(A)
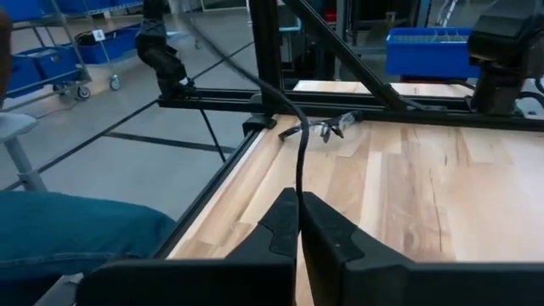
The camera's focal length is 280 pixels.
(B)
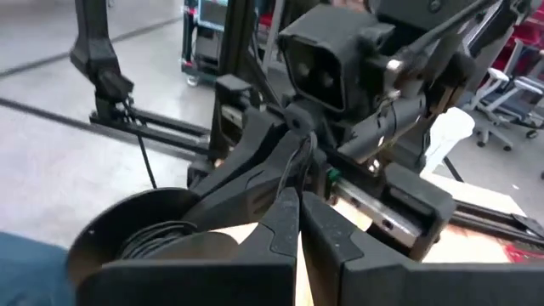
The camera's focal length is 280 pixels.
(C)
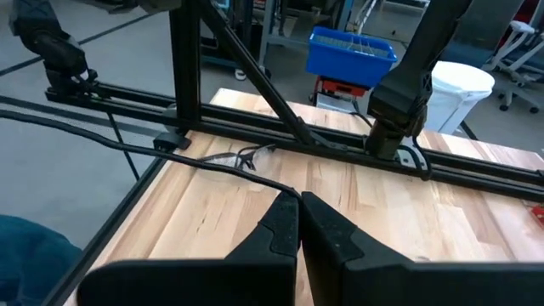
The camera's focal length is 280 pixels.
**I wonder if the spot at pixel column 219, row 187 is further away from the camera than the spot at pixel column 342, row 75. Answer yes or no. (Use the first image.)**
No

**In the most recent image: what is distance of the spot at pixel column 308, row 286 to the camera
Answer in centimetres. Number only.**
31.8

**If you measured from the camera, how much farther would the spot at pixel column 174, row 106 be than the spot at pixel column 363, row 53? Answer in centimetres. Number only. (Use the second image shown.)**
195.2

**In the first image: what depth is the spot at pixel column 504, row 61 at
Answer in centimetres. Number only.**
36.3

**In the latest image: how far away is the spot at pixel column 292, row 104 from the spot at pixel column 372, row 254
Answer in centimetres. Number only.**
60.1

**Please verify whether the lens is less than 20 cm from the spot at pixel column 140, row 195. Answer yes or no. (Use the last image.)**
No

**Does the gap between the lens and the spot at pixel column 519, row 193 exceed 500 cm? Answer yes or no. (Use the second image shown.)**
No

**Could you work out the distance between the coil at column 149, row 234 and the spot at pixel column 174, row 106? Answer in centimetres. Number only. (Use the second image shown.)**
212.2

